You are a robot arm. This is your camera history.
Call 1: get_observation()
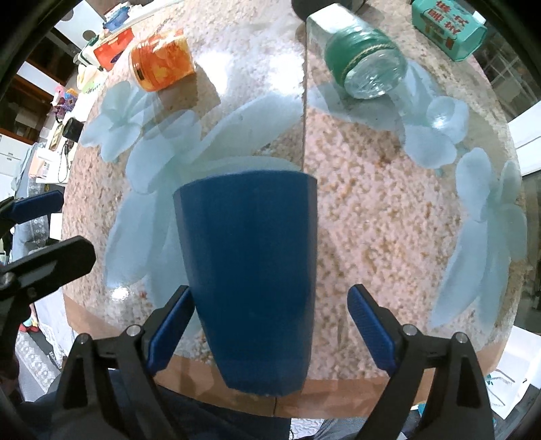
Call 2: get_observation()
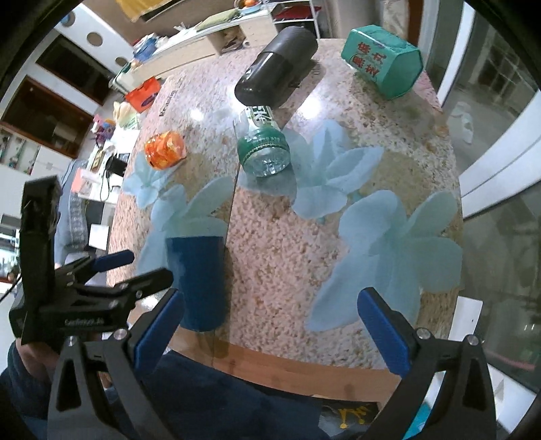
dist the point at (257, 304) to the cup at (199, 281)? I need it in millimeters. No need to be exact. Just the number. 82
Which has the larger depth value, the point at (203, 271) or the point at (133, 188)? point at (133, 188)
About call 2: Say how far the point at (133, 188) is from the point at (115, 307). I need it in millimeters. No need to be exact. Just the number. 374
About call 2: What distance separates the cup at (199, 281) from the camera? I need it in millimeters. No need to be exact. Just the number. 221
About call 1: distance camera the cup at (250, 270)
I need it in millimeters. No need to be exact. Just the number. 76
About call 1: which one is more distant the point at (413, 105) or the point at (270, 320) point at (413, 105)
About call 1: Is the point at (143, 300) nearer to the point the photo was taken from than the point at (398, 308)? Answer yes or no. no
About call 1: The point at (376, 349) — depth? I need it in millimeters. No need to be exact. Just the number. 70
